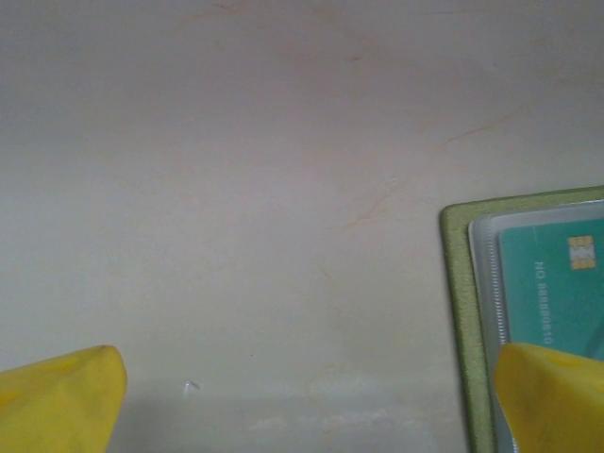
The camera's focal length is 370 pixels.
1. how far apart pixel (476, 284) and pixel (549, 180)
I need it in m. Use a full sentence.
The real-world distance between pixel (476, 284) and pixel (549, 180) is approximately 0.049 meters.
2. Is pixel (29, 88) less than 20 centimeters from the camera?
Yes
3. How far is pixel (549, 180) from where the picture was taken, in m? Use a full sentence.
The depth of pixel (549, 180) is 0.136 meters.
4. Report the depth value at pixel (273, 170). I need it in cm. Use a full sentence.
The depth of pixel (273, 170) is 13.1 centimeters.
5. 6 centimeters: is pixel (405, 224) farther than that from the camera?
Yes
